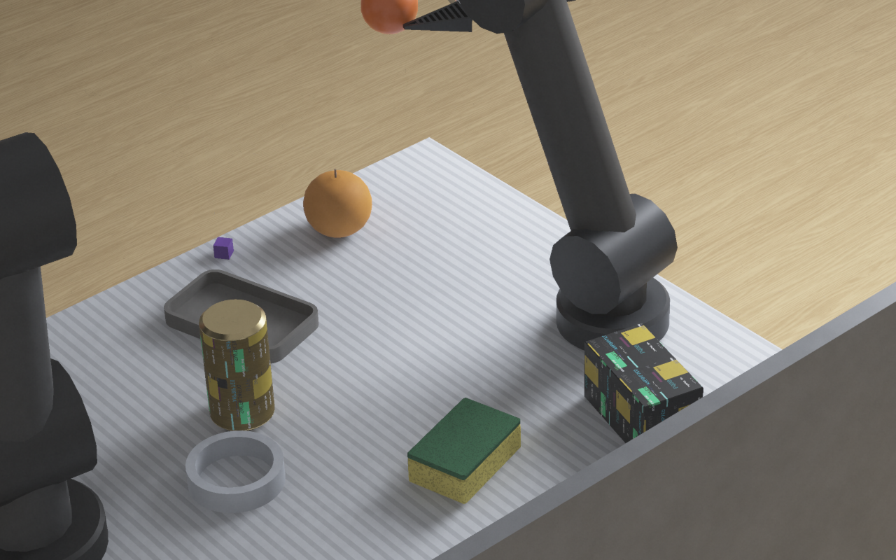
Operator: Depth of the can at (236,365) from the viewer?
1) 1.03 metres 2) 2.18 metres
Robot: 2)
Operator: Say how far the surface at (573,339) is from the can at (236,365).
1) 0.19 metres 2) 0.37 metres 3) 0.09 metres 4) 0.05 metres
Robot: 2)
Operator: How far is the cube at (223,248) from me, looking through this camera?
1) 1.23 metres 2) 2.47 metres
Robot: 2)
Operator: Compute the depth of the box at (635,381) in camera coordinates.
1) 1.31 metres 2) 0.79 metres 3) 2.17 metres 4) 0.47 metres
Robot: 3)
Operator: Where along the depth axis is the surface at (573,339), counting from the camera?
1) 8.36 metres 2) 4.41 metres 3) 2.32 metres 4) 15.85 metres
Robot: 3)
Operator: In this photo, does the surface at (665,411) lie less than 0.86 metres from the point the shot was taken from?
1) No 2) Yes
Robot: 1)
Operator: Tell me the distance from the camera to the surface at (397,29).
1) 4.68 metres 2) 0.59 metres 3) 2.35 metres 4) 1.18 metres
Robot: 3)
